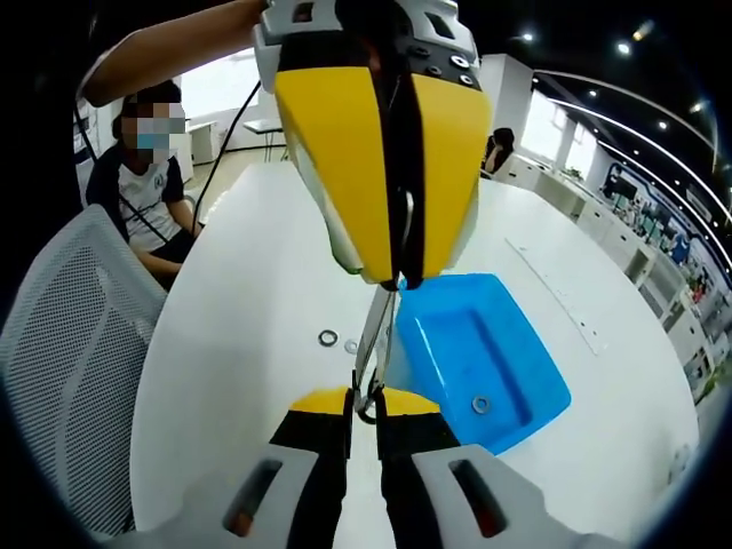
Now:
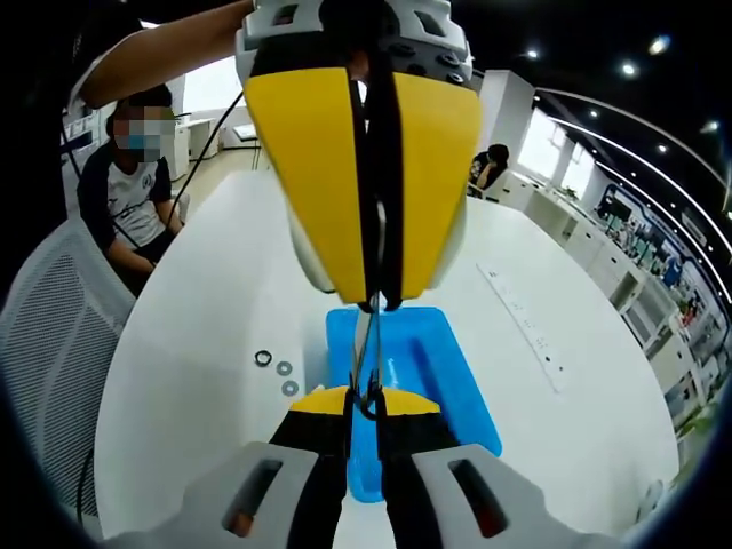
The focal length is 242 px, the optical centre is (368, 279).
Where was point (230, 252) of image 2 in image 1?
[266, 238]
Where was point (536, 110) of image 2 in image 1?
[536, 92]
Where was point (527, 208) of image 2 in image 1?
[536, 190]
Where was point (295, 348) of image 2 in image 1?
[357, 325]
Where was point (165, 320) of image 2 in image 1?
[203, 311]
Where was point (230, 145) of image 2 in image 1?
[233, 147]
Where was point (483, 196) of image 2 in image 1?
[493, 180]
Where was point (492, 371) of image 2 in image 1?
[540, 335]
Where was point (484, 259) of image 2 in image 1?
[512, 235]
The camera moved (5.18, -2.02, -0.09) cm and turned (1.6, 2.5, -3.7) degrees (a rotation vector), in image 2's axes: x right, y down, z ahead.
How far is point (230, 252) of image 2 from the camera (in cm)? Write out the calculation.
Same point in image 1: (266, 238)
Lens distortion: too large to triangulate
Depth by eye ≈ 33.2 cm
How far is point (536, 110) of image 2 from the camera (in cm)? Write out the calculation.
Same point in image 1: (536, 92)
Lens distortion: too large to triangulate
Depth by eye ≈ 288.6 cm
